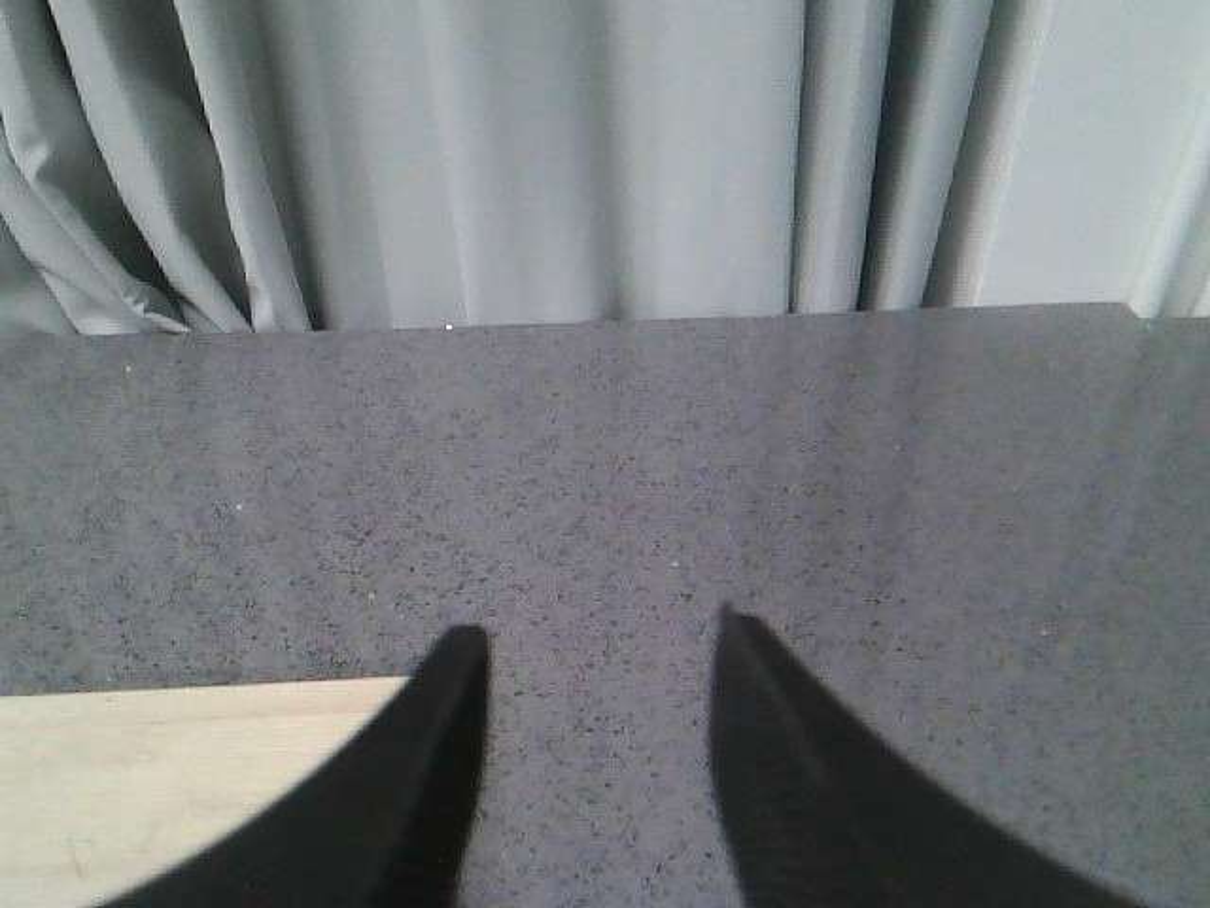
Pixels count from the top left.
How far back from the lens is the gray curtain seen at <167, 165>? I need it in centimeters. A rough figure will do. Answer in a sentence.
Measured from the camera, the gray curtain seen at <167, 165> is 58 centimetres away.
